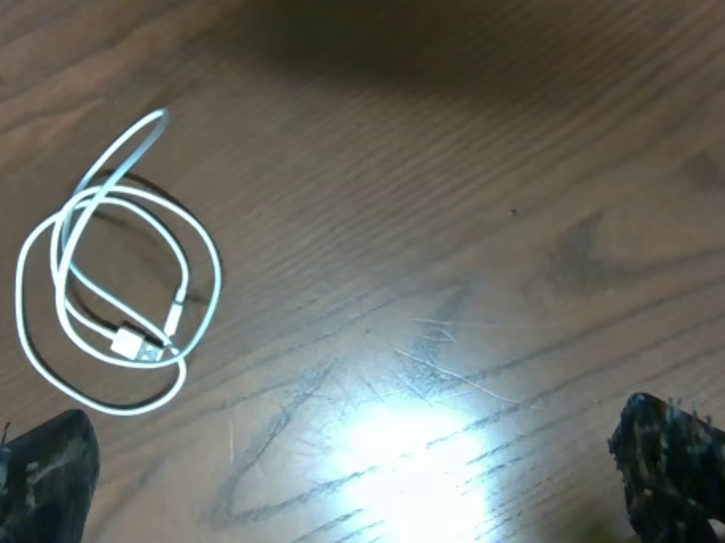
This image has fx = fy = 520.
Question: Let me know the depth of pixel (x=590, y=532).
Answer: approx. 11.2 in

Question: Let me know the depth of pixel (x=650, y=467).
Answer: approx. 3.4 in

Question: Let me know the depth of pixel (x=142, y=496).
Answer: approx. 11.3 in

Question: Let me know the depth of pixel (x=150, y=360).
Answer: approx. 10.9 in

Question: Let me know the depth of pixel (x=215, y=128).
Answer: approx. 10.4 in

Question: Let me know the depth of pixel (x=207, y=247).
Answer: approx. 10.7 in

